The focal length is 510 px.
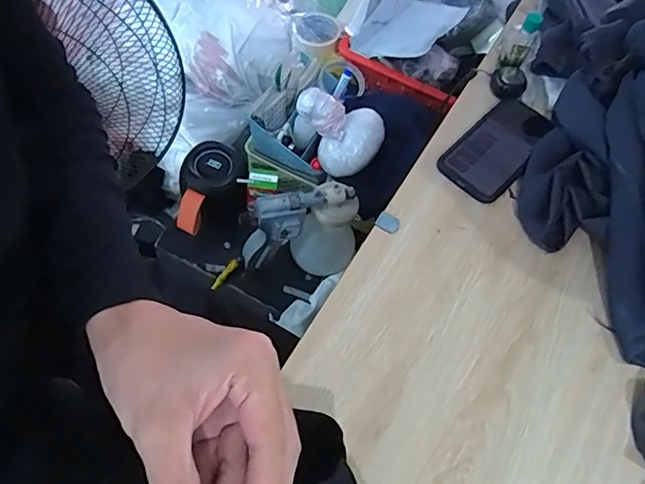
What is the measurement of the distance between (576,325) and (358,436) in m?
0.246

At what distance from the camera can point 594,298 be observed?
21.32 inches

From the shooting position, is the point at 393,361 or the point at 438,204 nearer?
the point at 393,361

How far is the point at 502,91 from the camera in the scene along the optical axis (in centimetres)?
65.2

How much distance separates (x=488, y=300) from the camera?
0.518 meters

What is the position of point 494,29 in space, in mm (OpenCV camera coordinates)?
(333, -417, 1010)

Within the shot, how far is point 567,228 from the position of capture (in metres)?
0.549

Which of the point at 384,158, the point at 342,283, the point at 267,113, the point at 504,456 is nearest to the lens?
the point at 504,456

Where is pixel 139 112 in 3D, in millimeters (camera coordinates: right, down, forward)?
(-259, -183, 699)

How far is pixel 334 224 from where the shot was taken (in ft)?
2.556

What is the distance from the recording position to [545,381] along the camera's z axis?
48.8cm

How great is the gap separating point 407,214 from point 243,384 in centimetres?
33.7

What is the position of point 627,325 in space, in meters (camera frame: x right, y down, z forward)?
(0.295, 0.080, 0.518)

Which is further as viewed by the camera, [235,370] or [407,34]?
[407,34]

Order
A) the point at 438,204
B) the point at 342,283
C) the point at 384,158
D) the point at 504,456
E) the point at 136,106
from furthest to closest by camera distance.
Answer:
the point at 384,158
the point at 136,106
the point at 438,204
the point at 342,283
the point at 504,456

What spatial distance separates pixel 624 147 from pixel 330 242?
0.404m

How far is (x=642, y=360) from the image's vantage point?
501mm

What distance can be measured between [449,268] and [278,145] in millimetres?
469

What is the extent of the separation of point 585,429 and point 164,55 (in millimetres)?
650

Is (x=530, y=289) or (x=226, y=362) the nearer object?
(x=226, y=362)

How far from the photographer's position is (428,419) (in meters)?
0.462

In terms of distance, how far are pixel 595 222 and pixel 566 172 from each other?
2.36 inches

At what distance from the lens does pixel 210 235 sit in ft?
3.009
